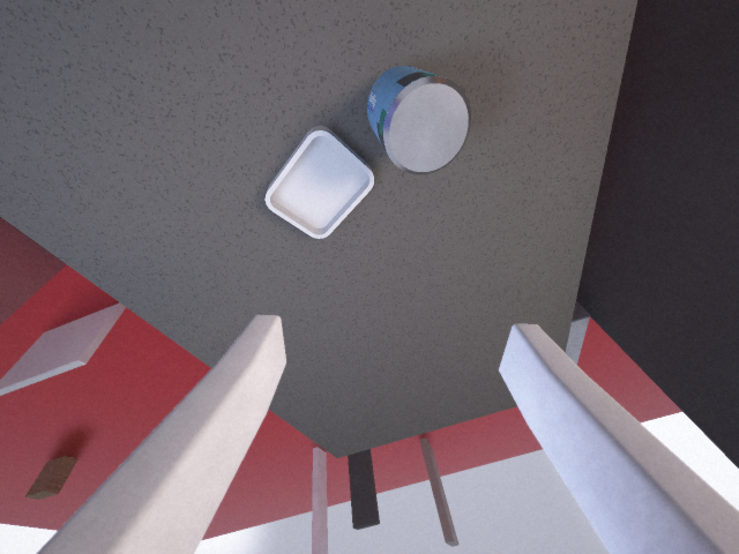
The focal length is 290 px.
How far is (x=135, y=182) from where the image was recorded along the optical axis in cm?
33.0

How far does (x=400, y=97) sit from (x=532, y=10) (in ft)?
0.639

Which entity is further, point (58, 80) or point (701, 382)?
point (701, 382)

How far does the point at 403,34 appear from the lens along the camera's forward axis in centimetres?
27.8

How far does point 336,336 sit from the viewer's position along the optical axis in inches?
21.82

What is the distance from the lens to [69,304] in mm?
1276

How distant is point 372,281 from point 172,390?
6.332 feet

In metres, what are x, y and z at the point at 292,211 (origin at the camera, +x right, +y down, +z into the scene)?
(-0.101, -0.085, 0.376)

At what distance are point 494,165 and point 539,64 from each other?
0.109 metres

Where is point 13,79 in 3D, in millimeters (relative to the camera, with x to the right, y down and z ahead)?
(-323, -180, 261)

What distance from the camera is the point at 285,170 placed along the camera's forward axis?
32.4 cm

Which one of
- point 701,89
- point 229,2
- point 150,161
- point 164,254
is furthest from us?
point 701,89

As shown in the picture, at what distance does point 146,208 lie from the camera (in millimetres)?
350

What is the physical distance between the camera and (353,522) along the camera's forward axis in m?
1.193

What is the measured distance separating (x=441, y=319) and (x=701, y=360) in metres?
0.632

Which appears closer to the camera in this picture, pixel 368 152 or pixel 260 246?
pixel 368 152

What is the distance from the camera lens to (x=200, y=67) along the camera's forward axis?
273mm
